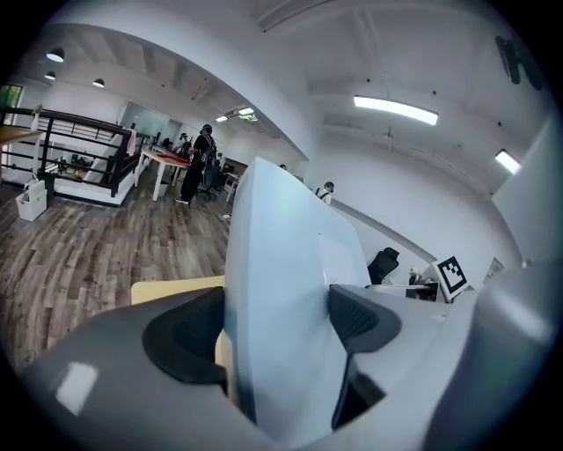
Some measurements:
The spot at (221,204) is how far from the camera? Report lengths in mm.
3709 millimeters or so.
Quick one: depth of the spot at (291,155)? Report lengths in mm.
4273 millimeters.
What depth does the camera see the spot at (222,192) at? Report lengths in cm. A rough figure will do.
That's 525 centimeters.
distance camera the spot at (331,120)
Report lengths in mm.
Its depth is about 2902 millimeters.
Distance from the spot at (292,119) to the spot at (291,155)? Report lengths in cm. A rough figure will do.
Close to 184 centimeters.
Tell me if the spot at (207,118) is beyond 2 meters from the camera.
yes
